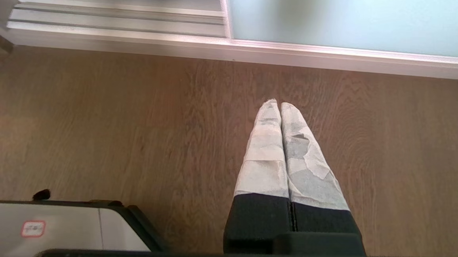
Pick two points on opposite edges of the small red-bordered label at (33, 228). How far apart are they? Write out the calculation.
Real size ≈ 3.3 cm
Edge pixels: (21, 228), (44, 228)
Size in pixels = 44 - 21 = 23 px
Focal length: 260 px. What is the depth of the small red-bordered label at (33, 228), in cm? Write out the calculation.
Depth = focal length × real size / size in pixels = 260 × 3.3 / 23 = 37.3 cm
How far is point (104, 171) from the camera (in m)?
0.653
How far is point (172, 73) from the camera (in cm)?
73.4
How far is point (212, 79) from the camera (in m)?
0.730
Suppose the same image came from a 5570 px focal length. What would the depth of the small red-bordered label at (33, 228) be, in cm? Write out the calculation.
Depth = focal length × real size / size in pixels = 5570 × 3.3 / 23 = 799.2 cm
